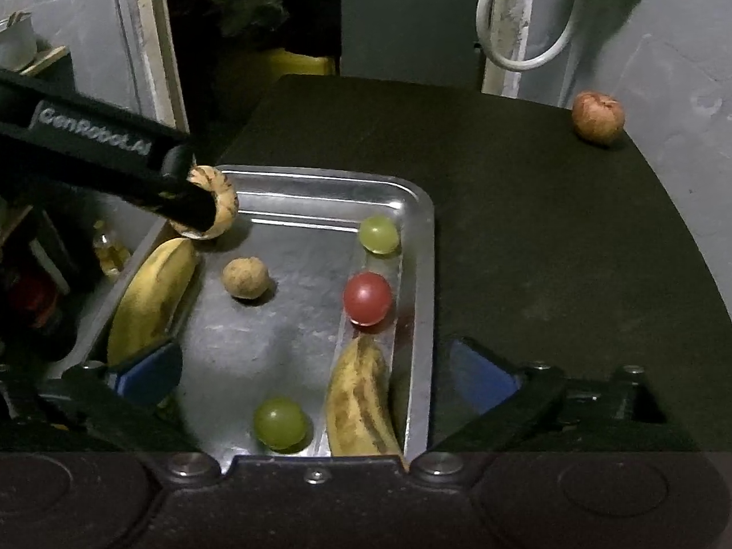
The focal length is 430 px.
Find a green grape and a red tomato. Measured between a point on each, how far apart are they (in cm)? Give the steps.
Green grape: at (379, 237), depth ≈ 28.9 cm
Red tomato: at (366, 296), depth ≈ 24.2 cm
Difference across the image ≈ 3.7 cm
Depth difference = 28.9 - 24.2 = 4.7 cm
Total distance = √(difference across the image² + depth difference²) = √(3.7² + 4.7²) = 6.0 cm
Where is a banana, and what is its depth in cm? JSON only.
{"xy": [154, 293], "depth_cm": 23.9}
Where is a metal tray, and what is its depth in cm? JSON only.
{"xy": [277, 345], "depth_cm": 24.9}
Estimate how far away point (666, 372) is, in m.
0.208
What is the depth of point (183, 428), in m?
0.209
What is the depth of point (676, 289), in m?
0.257
